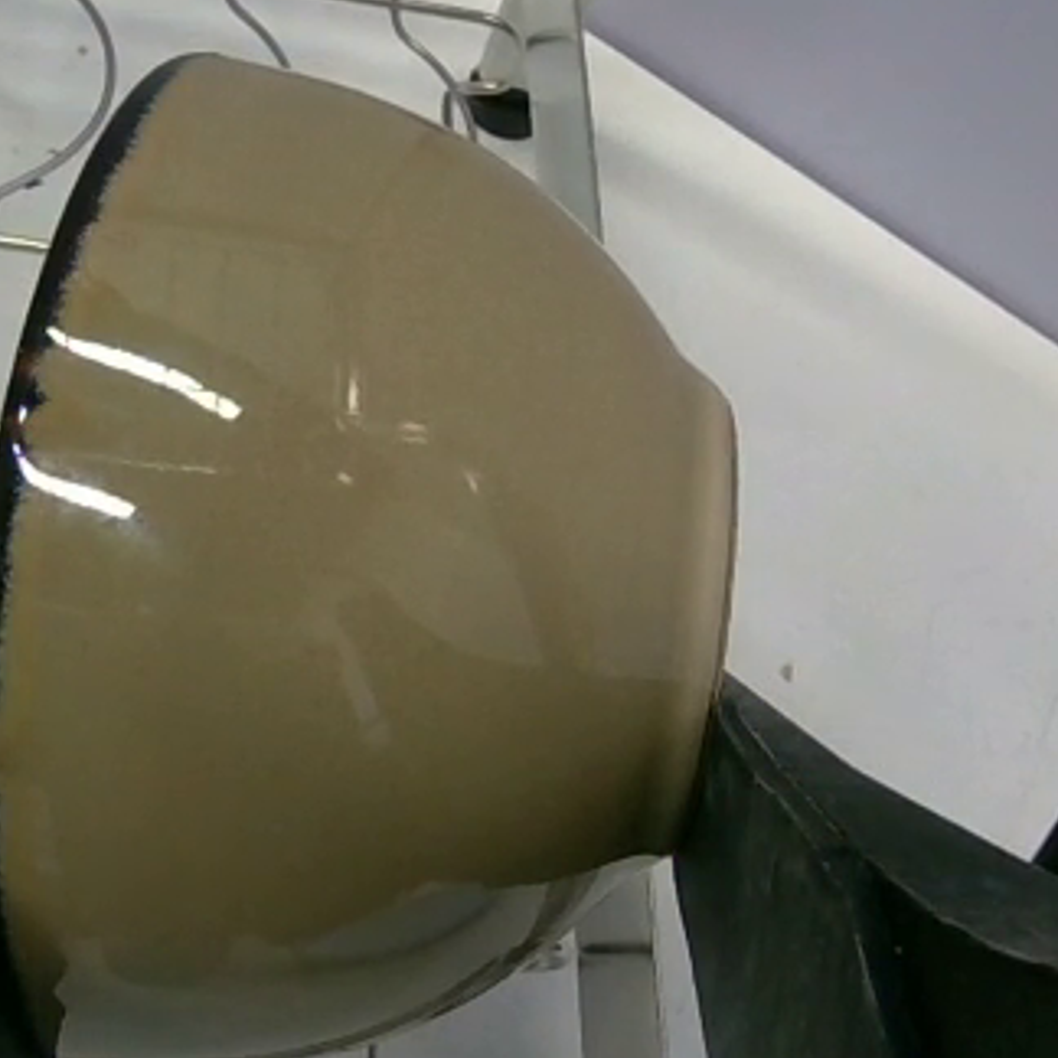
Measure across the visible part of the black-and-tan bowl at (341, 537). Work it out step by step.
True size ~ 8.6 cm
Opposite edges: (307, 1051), (404, 112)
Size in the image = sqrt((404 - 307)**2 + (1051 - 112)**2) = 944 px
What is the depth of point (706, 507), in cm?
11.7
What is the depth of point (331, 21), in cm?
35.7
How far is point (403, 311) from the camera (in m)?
0.106
